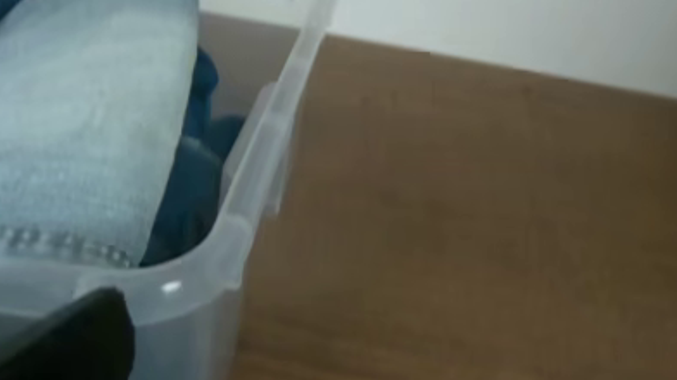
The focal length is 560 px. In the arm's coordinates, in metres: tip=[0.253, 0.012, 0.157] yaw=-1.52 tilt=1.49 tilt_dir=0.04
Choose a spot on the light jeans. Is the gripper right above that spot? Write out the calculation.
Light jeans: at (59, 97)
Spot straight below the gripper: below the image
Gap right in the image ≈ -0.131 m
Gap up in the image ≈ 0.134 m
Image right, in the arm's axes = (cos(yaw), sin(yaw)) = (cos(-1.52), sin(-1.52)) = (0.051, -0.999)
Image up, in the arm's axes = (-sin(yaw), cos(yaw)) = (0.999, 0.051)
Move = gap right × image right + gap up × image up = -0.131 × (0.051, -0.999) + 0.134 × (0.999, 0.051) = (0.127, 0.138) m
Target = tip + move = (0.253, 0.012) + (0.127, 0.138) = (0.380, 0.150) m
Length of the move = √(0.127² + 0.138²) = 0.188 m
Lined up (within 0.02 m)? 0.188 ≥ 0.02, so no
